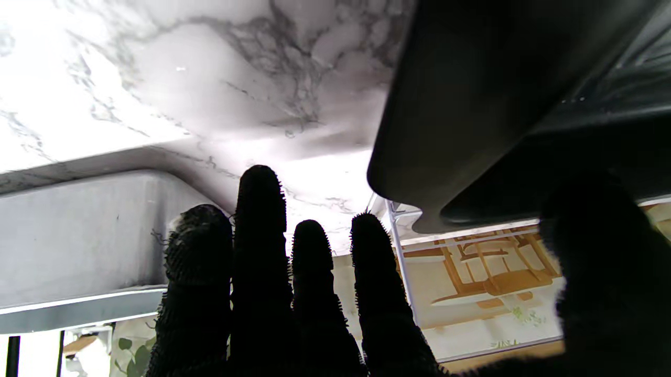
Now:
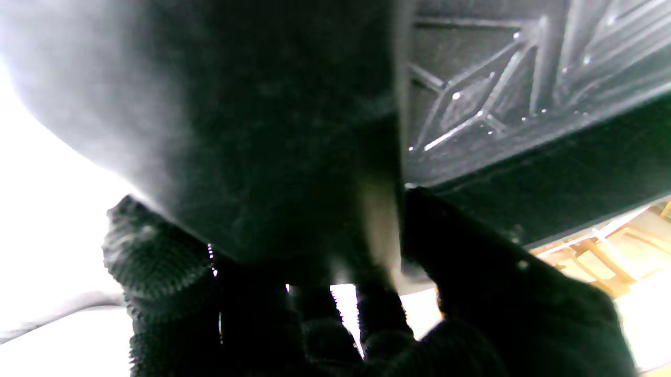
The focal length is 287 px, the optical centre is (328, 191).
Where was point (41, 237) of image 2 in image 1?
[168, 65]
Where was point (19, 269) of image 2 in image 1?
[114, 98]
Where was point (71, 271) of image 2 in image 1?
[161, 120]
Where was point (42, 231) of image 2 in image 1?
[176, 57]
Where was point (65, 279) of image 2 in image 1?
[148, 128]
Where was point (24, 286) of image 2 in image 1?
[103, 123]
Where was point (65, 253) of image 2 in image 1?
[174, 95]
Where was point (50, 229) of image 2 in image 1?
[185, 57]
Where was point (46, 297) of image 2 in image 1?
[112, 145]
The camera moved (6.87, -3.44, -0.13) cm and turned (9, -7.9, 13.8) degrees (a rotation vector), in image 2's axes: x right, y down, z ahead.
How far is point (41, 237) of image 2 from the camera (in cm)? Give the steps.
In image 1: (168, 65)
Lens distortion: small
With the camera's turn undone = (168, 65) rotated by (-9, 7.9, -13.8) degrees = (205, 154)
Shift in x = 205 - 41 = 164 px
Pixels from centre = 205 - 328 = -123 px
Depth = (focal length * move right - pixels from centre * move ahead) / shift = (287 * 6.87 - (-123) * (-0.13)) / 164 = (1971.69 - 15.99) / 164 = 1955.7 / 164 = 11.9 cm
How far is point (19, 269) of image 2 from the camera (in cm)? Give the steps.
In image 1: (114, 98)
Lens distortion: too large to triangulate
Estimated depth: about 12.8 cm
